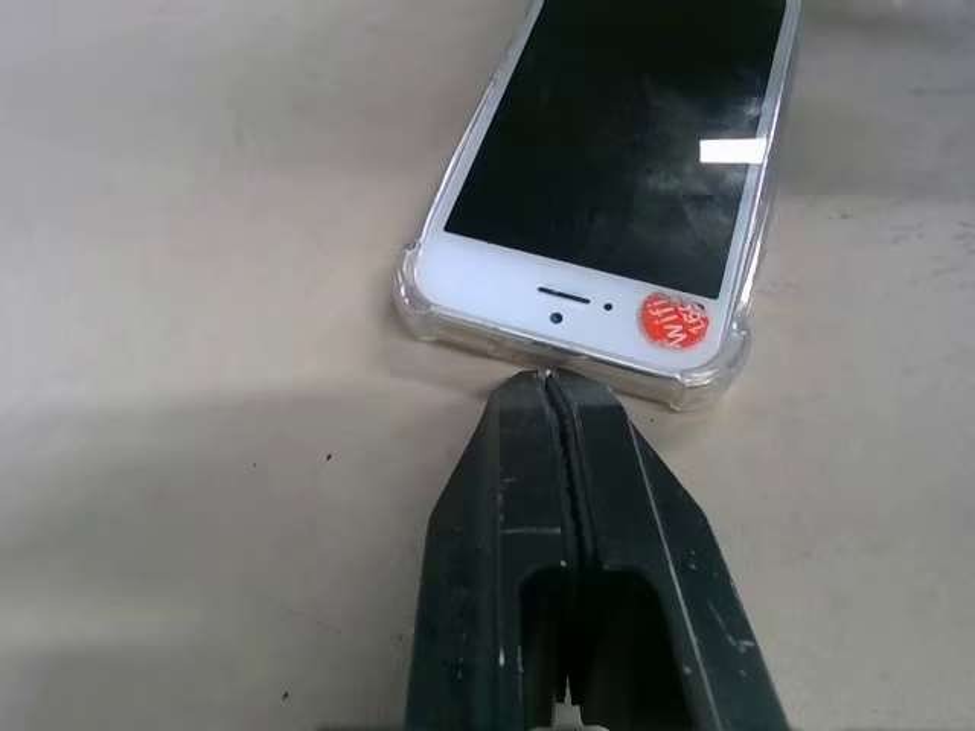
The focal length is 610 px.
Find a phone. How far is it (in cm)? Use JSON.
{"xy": [590, 239], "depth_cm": 10.8}
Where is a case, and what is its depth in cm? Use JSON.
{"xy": [678, 389], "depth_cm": 9.9}
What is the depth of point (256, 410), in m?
0.106
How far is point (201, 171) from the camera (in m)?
0.129
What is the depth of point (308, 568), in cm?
9.4
